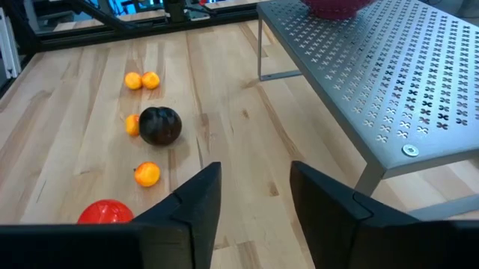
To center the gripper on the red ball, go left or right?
Left.
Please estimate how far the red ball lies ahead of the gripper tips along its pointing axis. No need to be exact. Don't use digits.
Four inches.
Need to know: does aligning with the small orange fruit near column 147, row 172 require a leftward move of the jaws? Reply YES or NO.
YES.
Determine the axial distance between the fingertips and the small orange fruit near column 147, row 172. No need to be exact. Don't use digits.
Seven inches.
